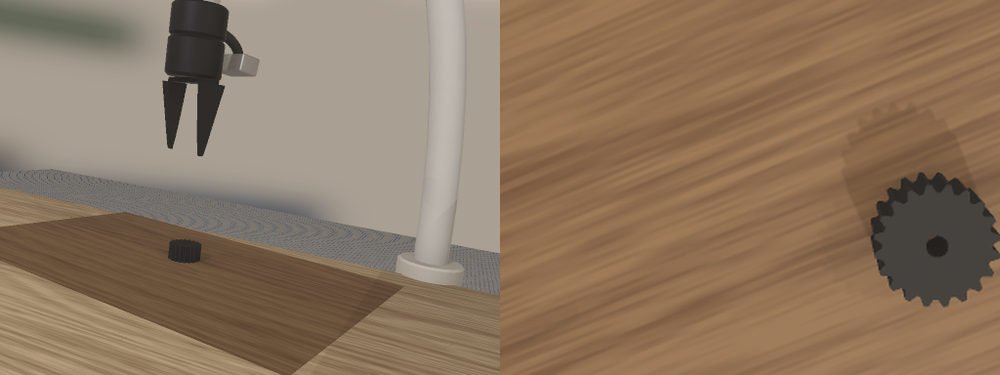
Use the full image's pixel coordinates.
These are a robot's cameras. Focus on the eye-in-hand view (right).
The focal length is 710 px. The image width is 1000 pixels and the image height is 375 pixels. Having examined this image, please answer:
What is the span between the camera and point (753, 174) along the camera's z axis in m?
0.25

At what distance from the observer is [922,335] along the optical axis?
252mm

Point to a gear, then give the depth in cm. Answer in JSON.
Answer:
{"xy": [941, 257], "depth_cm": 22.5}

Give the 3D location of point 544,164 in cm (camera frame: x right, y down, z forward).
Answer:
(-7.0, -0.8, 25.4)

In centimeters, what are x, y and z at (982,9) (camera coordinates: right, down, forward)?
(7.7, -5.9, 22.6)

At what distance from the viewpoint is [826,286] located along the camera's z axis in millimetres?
252

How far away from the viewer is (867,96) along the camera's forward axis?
9.30 inches

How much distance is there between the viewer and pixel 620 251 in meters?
0.26

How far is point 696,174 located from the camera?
24.9cm

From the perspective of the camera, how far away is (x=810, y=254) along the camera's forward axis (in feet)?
0.82

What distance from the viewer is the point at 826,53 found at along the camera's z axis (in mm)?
235
